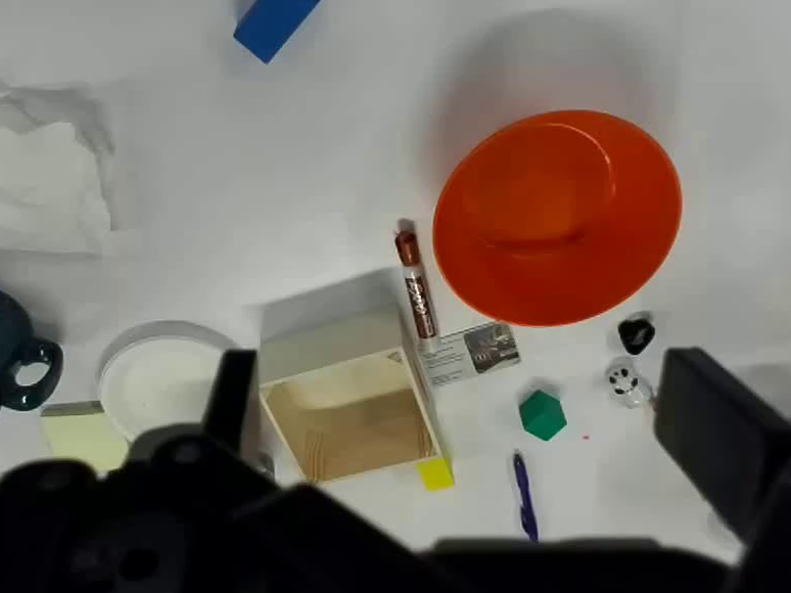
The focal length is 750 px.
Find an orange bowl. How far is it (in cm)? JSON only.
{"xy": [559, 218], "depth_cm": 59.5}
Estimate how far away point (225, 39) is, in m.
0.532
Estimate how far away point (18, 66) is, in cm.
55.0
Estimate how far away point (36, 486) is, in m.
0.104
